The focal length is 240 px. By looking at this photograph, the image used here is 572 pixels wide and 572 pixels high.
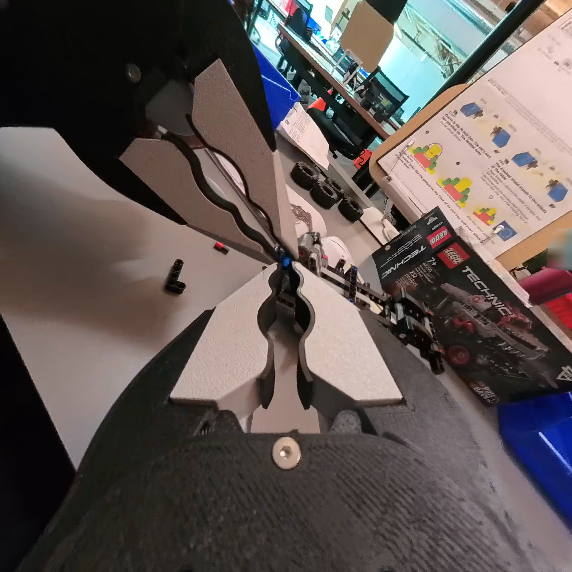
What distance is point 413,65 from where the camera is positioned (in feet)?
15.736

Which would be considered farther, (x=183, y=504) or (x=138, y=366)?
(x=138, y=366)

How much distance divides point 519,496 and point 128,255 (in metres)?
0.553

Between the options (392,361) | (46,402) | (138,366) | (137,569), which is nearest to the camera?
(137,569)

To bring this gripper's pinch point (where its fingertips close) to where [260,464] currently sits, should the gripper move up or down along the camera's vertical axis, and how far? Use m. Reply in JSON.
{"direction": "down", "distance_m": 0.050}

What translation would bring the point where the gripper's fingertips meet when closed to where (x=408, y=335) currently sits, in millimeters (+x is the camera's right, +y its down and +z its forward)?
(109, 59, 60)

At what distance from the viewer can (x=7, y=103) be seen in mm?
101

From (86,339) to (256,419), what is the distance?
131 millimetres

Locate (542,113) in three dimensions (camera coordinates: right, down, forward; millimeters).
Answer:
(447, -302, 419)

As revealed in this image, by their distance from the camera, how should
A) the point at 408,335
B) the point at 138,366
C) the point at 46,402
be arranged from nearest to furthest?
the point at 46,402 → the point at 138,366 → the point at 408,335

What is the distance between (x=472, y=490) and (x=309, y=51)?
2485mm

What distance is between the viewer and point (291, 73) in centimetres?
234.1

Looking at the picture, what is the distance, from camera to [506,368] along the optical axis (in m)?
0.365

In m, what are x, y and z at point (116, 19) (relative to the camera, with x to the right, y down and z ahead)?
(-0.062, -0.098, 0.088)

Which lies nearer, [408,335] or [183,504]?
[183,504]

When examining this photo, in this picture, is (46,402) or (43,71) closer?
(43,71)

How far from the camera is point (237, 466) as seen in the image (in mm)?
48

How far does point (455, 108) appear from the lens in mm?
456

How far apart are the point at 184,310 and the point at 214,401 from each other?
15.8 cm

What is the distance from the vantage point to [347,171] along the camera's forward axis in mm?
2976

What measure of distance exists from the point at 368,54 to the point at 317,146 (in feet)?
5.251

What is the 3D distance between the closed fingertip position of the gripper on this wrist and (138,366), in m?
0.123

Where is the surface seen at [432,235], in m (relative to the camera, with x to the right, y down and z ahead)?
(0.236, -0.082, 0.387)

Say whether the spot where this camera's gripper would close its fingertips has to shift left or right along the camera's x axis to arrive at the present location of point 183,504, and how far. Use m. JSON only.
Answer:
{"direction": "left", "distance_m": 0.018}

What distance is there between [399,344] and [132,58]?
0.147 metres

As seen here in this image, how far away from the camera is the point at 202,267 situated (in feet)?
0.790

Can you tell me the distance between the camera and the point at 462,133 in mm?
452
